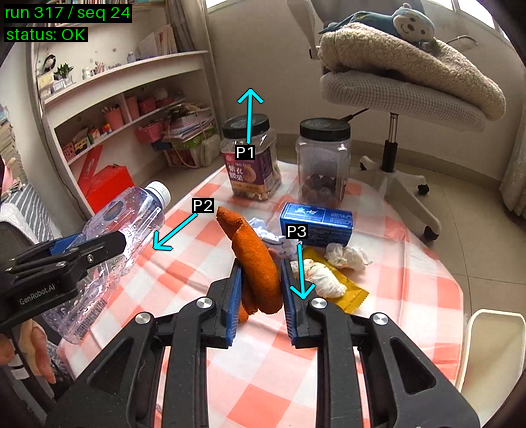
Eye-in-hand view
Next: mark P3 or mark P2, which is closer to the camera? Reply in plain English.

Closer: mark P3

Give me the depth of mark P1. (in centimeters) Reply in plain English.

Roughly 110.9 cm.

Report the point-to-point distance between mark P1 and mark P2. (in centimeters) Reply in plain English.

About 113.5 cm.

